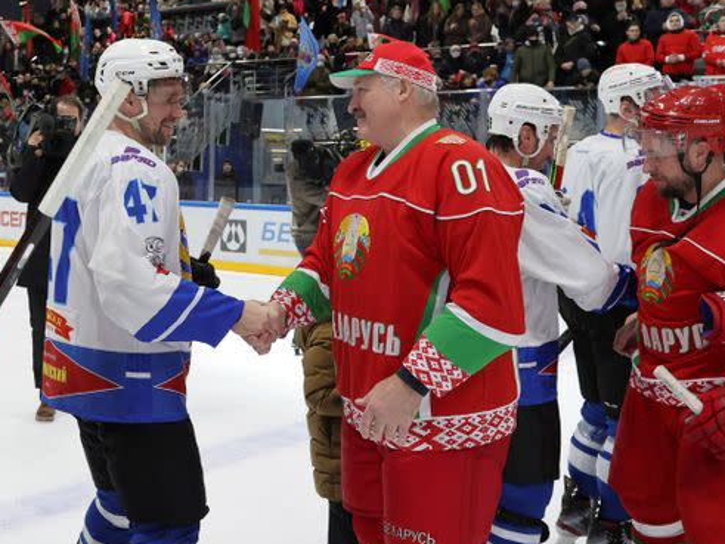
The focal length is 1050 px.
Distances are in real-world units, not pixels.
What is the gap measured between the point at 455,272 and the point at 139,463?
34.8 inches

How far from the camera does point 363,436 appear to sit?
2.21m

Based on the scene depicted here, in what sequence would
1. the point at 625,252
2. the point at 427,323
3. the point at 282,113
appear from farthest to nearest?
the point at 282,113, the point at 625,252, the point at 427,323

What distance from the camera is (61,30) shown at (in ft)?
67.2

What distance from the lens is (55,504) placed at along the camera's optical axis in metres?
4.10

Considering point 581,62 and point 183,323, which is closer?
point 183,323

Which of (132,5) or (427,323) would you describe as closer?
(427,323)

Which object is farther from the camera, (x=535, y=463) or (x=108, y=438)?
(x=535, y=463)

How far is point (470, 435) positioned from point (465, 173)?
529mm

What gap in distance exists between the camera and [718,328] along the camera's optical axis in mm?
2465

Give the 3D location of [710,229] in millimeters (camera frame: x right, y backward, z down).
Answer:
(824, -2551, -99)

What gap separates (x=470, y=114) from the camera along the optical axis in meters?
8.82

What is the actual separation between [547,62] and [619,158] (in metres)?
7.93

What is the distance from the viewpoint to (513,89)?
324 centimetres

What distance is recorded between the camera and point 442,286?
7.19ft

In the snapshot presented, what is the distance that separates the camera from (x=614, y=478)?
2.83 meters

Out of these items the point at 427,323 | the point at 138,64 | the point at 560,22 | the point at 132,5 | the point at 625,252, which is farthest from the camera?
the point at 132,5

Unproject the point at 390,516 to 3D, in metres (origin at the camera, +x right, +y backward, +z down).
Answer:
(0.06, -2.18, 0.51)

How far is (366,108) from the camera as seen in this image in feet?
7.54

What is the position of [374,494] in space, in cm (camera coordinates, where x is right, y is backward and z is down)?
(3, -235, 50)

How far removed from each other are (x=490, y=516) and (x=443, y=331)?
46cm

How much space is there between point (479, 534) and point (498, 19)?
11.7m

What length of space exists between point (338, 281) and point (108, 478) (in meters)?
0.88
